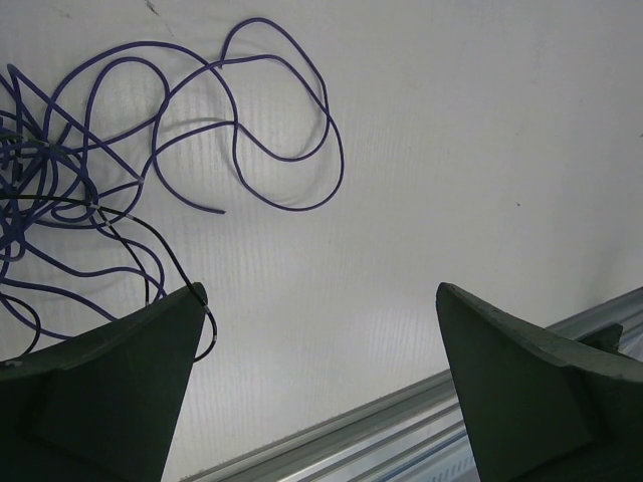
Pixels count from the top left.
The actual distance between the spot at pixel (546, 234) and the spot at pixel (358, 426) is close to 27.4 cm.
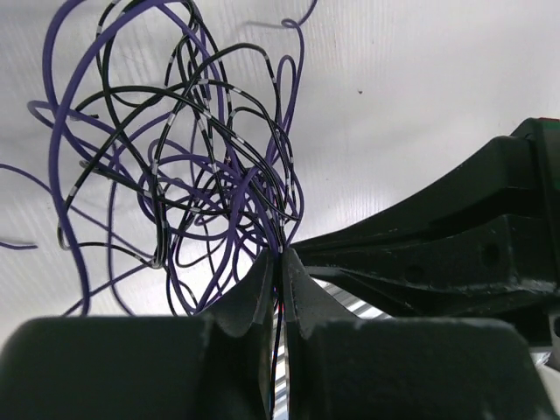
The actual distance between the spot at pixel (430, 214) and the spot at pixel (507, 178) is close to 3.4 cm.
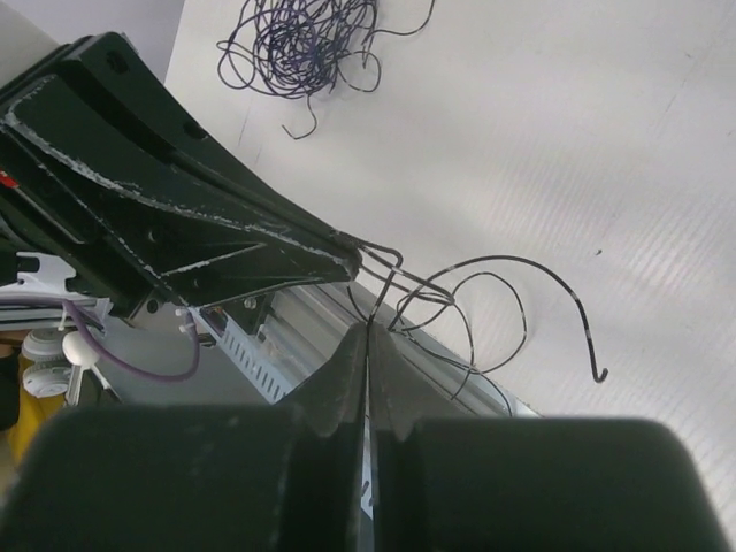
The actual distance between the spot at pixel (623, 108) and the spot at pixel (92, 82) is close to 27.0 cm.
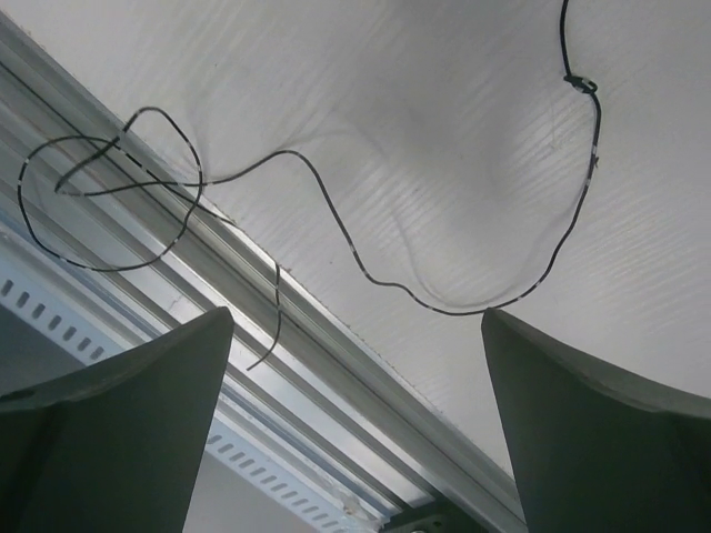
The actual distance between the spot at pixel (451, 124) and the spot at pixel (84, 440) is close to 15.8 cm.
